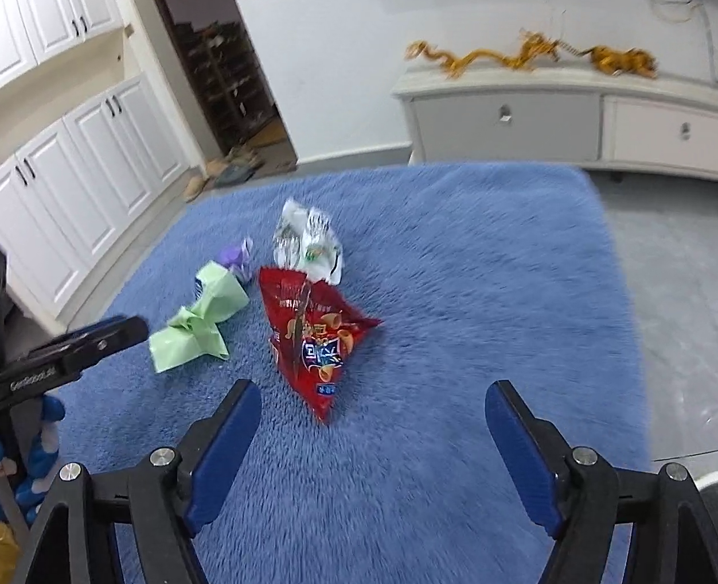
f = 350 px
- pixel <369, 27> further from lens than pixel <631, 219>
= Yep.
- Check if pixel <320, 122> is closer to camera than pixel <227, 35>.
= Yep.
- Estimate how far from the lens pixel <402, 424> is. Give it in millimeters.
= 192
- Depth of pixel <258, 458> from the viewer (millimeters)?
= 200
- How far does the camera sit from pixel <547, 393> (millimeters)?
= 175
- How far apart, point to point, are pixel <369, 27> and pixel <547, 393> (millimeters)?
= 1339
